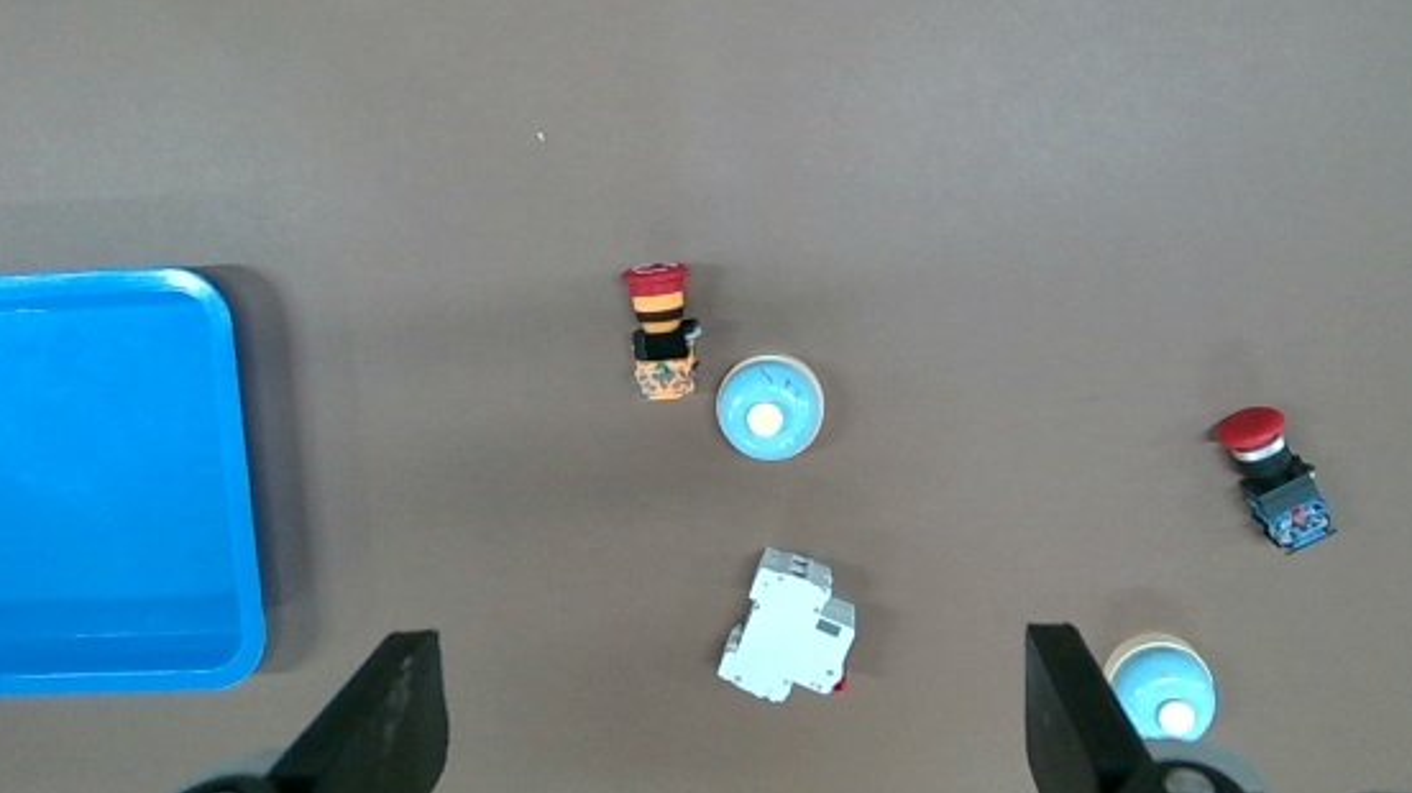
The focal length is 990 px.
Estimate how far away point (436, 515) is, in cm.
62.4
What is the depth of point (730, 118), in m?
0.59
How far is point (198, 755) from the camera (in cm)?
65.1
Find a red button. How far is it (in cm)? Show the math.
Location: (1249, 428)
Edge pixels: (1218, 442), (1282, 416)
Size in the image = sqrt((1282 - 1218)^2 + (442 - 416)^2) = 69 px
Physical size ≈ 3.8 cm
Depth = focal length * physical size / size in the image = 990 * 3.8 / 69 = 54.5 cm
